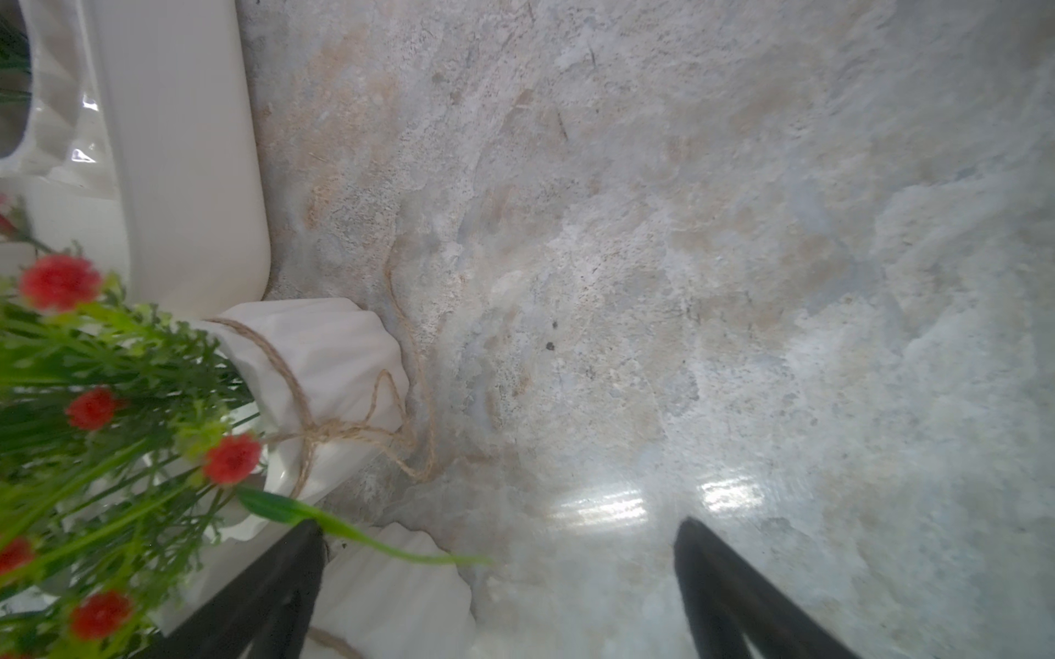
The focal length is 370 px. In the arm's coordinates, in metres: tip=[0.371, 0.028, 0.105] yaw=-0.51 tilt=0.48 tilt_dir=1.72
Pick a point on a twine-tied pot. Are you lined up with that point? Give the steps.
Twine-tied pot: pixel (331, 366)
Spot straight below the gripper: (568, 416)
Error right in the image ≈ -0.098 m
Error up in the image ≈ 0.029 m
Image right, in the arm's axes = (cos(yaw), sin(yaw)) = (cos(-0.51), sin(-0.51)) = (0.873, -0.488)
Image up, in the arm's axes = (-sin(yaw), cos(yaw)) = (0.488, 0.873)
Move = error right × image right + error up × image up = -0.098 × (0.873, -0.488) + 0.029 × (0.488, 0.873) = (-0.071, 0.073) m
Target = tip + move = (0.371, 0.028) + (-0.071, 0.073) = (0.300, 0.101) m
Distance to move = √((-0.071)² + 0.073²) = 0.102 m
Lined up (within 0.02 m)? 0.102 ≥ 0.02, so no
